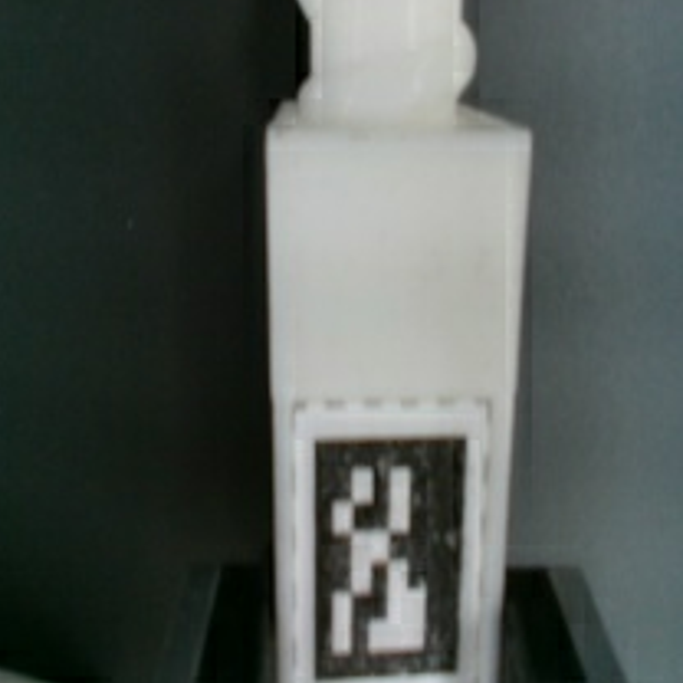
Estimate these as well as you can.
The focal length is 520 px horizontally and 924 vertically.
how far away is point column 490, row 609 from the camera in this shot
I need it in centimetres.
6.5

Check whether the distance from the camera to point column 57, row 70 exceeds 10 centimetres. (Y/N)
N

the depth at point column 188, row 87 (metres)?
0.084

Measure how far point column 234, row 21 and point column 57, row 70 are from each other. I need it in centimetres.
2.8

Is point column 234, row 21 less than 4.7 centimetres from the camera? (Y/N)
N

